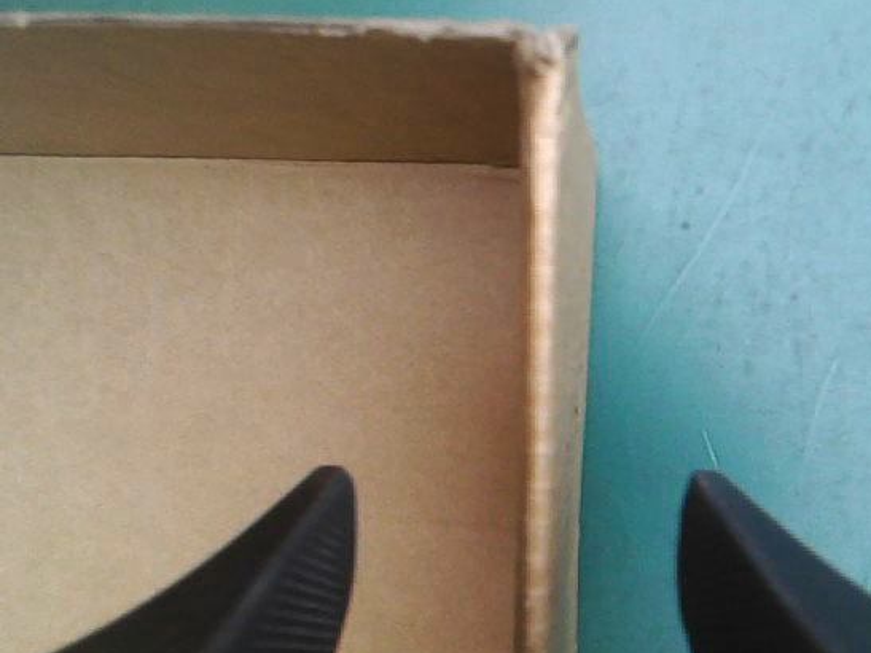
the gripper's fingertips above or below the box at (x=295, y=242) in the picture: below
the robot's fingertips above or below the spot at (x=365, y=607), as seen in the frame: above
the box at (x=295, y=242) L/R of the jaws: left
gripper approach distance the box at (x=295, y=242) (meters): 0.098
